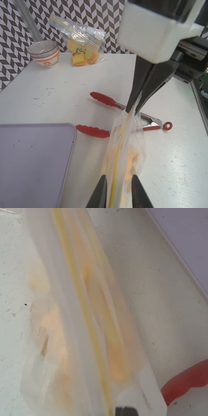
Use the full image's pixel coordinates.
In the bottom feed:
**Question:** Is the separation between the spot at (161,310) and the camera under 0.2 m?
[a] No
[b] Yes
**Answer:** a

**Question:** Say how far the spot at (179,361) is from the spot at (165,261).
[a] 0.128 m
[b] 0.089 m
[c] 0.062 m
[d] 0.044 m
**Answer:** b

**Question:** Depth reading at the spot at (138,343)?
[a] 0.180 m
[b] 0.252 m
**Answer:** b

